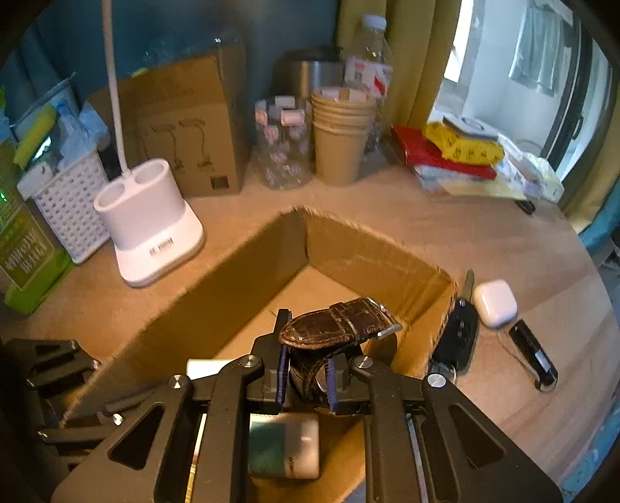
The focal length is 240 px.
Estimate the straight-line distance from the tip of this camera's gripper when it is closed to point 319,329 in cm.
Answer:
4.5

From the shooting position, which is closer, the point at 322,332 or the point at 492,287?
the point at 322,332

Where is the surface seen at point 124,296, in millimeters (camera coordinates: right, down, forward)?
(-181, 43, 185)

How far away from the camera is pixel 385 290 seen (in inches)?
6.69

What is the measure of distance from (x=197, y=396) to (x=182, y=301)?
0.07 meters

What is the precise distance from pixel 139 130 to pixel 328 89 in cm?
22.4

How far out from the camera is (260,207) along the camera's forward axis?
0.873ft

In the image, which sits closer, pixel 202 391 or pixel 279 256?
pixel 202 391

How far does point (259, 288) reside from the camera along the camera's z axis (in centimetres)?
17.3

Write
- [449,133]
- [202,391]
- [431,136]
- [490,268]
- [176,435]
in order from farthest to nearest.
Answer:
1. [431,136]
2. [449,133]
3. [490,268]
4. [202,391]
5. [176,435]

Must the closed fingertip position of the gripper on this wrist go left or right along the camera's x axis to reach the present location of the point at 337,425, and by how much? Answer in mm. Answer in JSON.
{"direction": "right", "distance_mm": 20}

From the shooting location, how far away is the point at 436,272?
0.428 feet

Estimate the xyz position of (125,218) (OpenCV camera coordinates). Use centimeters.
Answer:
(-17.4, -3.4, 18.1)

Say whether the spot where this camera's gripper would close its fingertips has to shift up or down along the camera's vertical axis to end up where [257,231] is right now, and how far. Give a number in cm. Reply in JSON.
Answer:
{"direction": "up", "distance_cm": 5.1}

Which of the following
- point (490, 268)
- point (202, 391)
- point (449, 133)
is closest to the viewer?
point (202, 391)

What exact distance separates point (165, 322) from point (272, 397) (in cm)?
8.6

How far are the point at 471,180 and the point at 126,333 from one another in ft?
1.61

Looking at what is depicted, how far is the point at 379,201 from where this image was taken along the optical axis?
0.28m

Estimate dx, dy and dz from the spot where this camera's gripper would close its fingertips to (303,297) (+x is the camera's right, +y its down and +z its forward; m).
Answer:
(-0.004, -0.001, 0.064)

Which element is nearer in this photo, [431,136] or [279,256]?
[279,256]

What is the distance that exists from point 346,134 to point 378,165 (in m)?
0.12

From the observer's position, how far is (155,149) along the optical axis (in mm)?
216

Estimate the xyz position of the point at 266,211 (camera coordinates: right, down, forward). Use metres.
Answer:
(-0.045, -0.048, 0.263)

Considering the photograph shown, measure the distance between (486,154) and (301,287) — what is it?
0.35 metres

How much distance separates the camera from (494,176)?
29.4cm

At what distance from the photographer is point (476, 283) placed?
0.669 feet

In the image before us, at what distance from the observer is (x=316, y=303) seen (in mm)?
189
